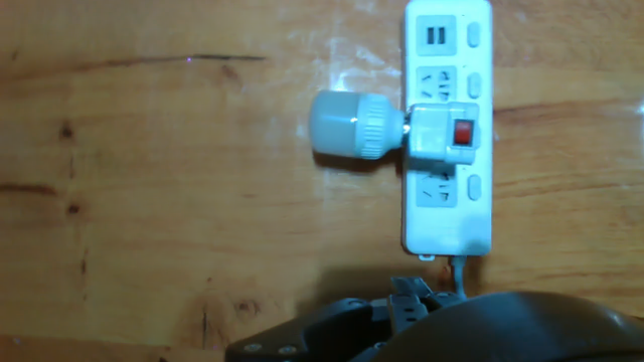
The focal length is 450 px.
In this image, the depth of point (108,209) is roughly 41.9 cm.
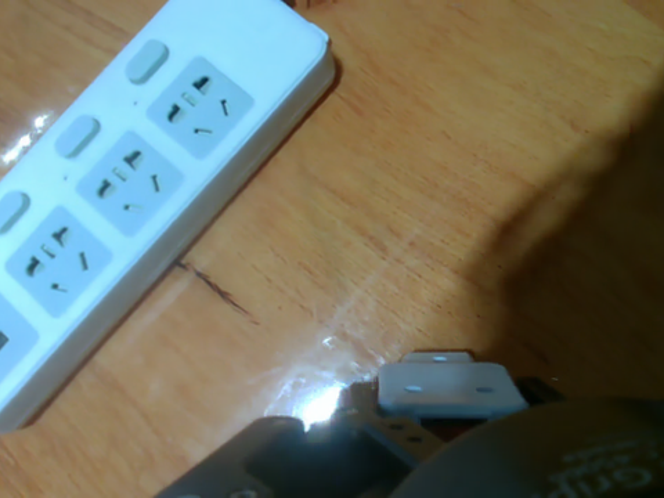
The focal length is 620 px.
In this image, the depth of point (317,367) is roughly 26.2 cm.
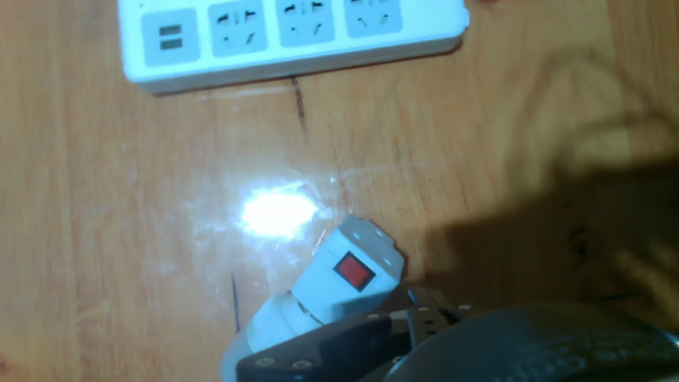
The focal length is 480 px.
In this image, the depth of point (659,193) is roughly 32.1 cm.
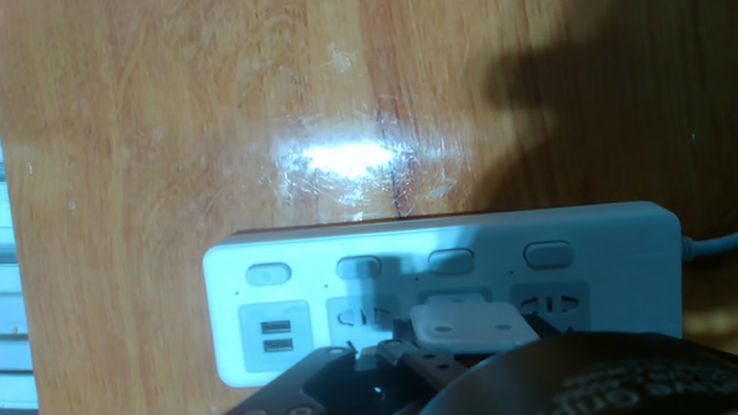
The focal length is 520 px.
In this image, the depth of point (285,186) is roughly 26.6 cm.
